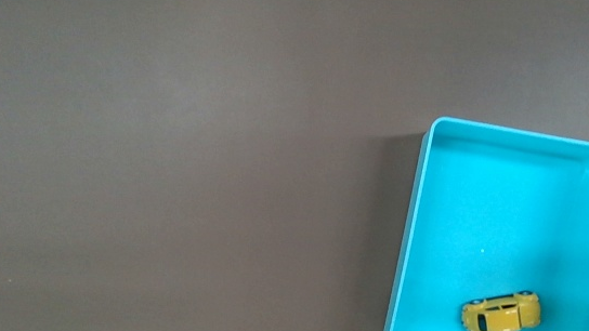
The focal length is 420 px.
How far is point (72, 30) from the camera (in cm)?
56.6
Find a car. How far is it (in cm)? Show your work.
Position in the image: (501, 315)
Edges: (462, 322), (540, 308)
Span in the image = √((540 - 462)² + (322 - 308)²) = 79 px
Real span ≈ 10.5 cm
Depth = focal length · real span / span in the image = 420 · 10.5 / 79 = 55.8 cm
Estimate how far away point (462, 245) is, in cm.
58.4
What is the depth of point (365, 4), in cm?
54.7
